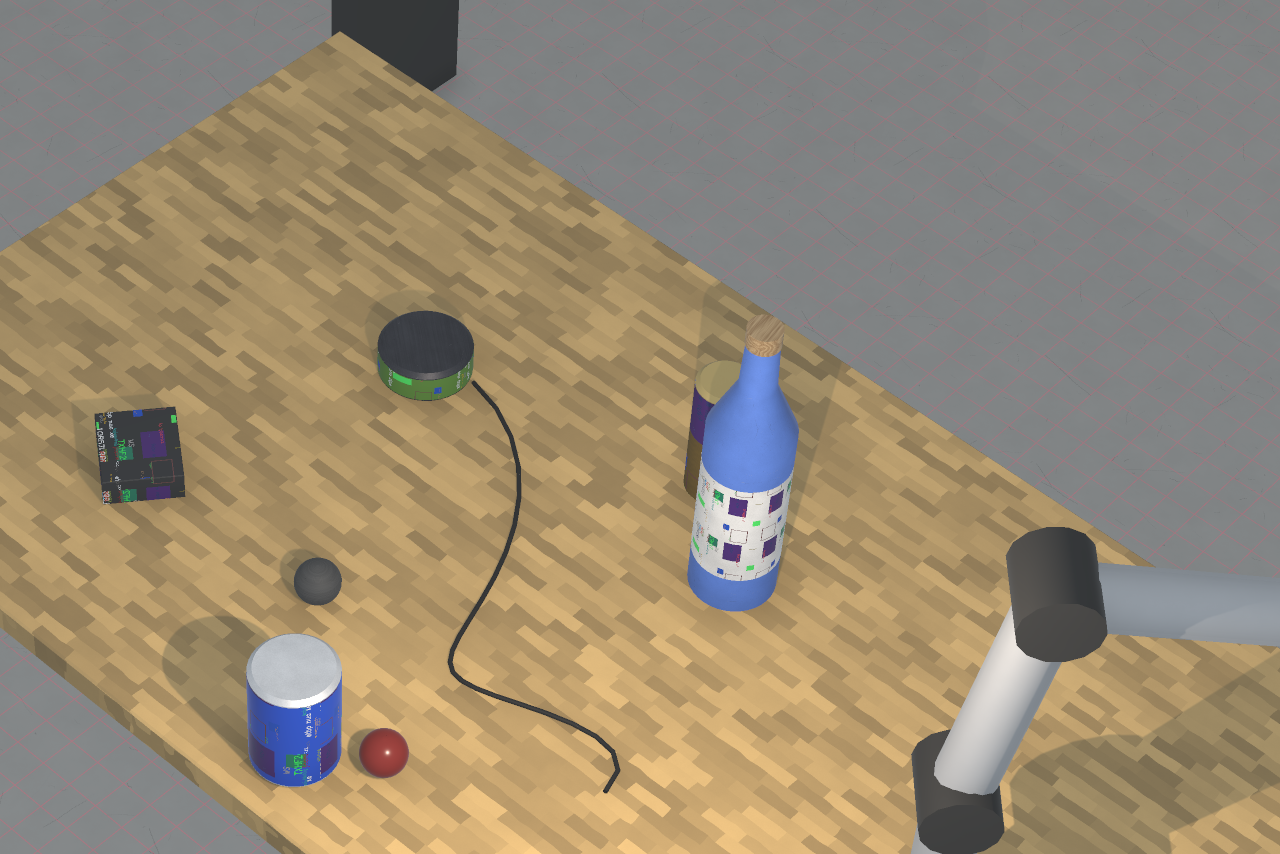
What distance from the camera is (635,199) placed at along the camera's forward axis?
4278 millimetres

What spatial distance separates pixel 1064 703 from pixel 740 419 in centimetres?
37.3

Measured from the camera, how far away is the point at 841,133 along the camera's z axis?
438.9 cm

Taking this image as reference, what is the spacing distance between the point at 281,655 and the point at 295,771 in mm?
99

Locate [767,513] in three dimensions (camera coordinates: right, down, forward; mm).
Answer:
(104, 70, 2749)

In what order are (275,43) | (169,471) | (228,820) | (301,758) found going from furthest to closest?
(275,43) > (228,820) > (169,471) > (301,758)

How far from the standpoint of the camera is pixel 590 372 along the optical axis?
118.52 inches

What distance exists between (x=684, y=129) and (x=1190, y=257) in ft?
2.19

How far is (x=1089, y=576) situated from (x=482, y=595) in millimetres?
677

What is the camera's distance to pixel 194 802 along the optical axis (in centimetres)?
359.6

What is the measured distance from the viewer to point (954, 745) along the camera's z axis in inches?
95.98

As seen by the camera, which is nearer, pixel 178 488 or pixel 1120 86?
pixel 178 488

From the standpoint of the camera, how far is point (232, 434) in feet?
9.62

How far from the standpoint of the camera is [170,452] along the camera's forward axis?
2874 mm

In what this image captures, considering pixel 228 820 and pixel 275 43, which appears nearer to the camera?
pixel 228 820

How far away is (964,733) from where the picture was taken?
242.2 centimetres

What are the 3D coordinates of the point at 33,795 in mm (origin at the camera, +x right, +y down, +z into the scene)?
(-645, 392, 3588)

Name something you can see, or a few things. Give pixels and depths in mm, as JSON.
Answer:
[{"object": "ball", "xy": [383, 753], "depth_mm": 2663}, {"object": "can", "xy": [294, 709], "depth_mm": 2601}]
